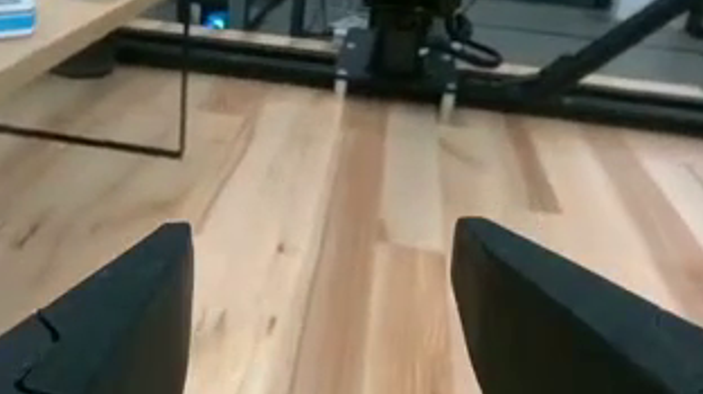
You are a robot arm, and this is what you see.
Question: How far from the camera would you say the spot at pixel 429,14 is?
(a) 3214 millimetres
(b) 732 millimetres
(c) 1534 millimetres
(d) 6735 millimetres
Answer: (b)

Question: Need depth of the spot at pixel 300,203 from the camera.
(a) 176 millimetres
(b) 254 millimetres
(c) 366 millimetres
(d) 527 millimetres
Answer: (d)

Question: For the spot at pixel 230,66 and the spot at pixel 167,115, which is farther from the camera?
(a) the spot at pixel 167,115
(b) the spot at pixel 230,66
Answer: (b)

Question: Estimate the true distance between the spot at pixel 289,140 and the spot at pixel 118,379.
(a) 174 millimetres
(b) 382 millimetres
(c) 565 millimetres
(d) 258 millimetres
Answer: (c)

Question: Report the point-to-point distance between the spot at pixel 287,147 and the spot at pixel 230,66.
(a) 57 millimetres
(b) 191 millimetres
(c) 105 millimetres
Answer: (b)

Question: Camera-wise, the spot at pixel 118,379 or the spot at pixel 289,140, which is closer?
(a) the spot at pixel 118,379
(b) the spot at pixel 289,140
Answer: (a)

Question: In this picture, how far from the camera is the spot at pixel 287,147?
(a) 395 millimetres
(b) 612 millimetres
(c) 255 millimetres
Answer: (b)

